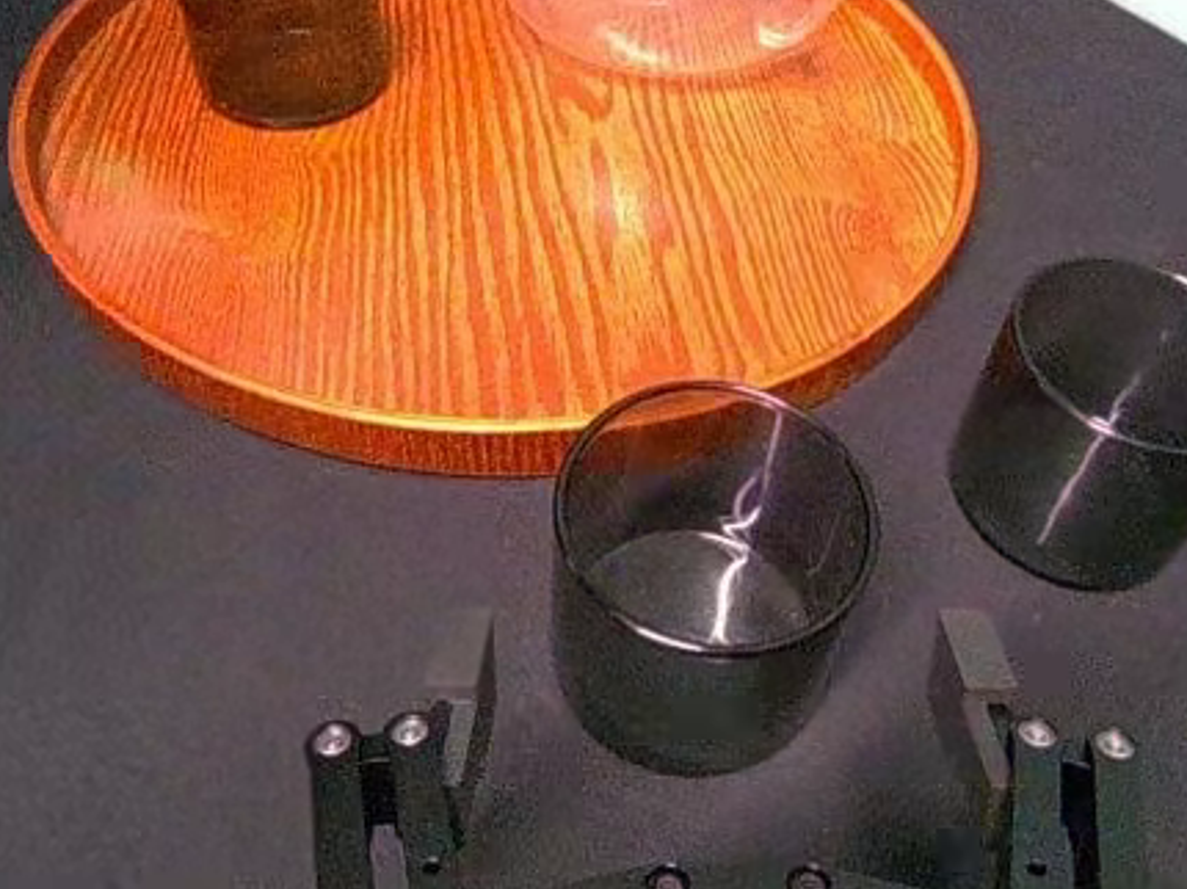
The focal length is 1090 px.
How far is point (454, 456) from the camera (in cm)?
28.1
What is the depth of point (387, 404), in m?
0.296
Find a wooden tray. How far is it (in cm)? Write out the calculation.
Pixel: (534, 244)
Edges: (17, 191), (962, 239)
Size in pixels = sqrt((962 - 17)^2 + (239 - 191)^2) = 946 px
True size: about 28.9 cm
Distance = focal length * true size / size in pixels = 1090 * 28.9 / 946 = 33.3 cm
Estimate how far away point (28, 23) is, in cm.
41.7
